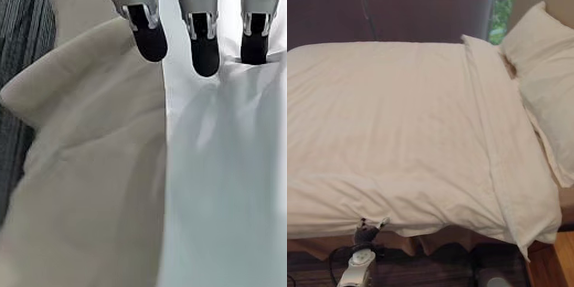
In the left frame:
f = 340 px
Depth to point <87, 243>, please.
~8.4 inches.
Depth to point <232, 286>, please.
~5.8 inches.
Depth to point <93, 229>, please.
~8.4 inches.
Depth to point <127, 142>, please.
~8.6 inches.
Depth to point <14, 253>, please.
~9.3 inches.
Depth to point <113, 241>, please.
~7.9 inches.
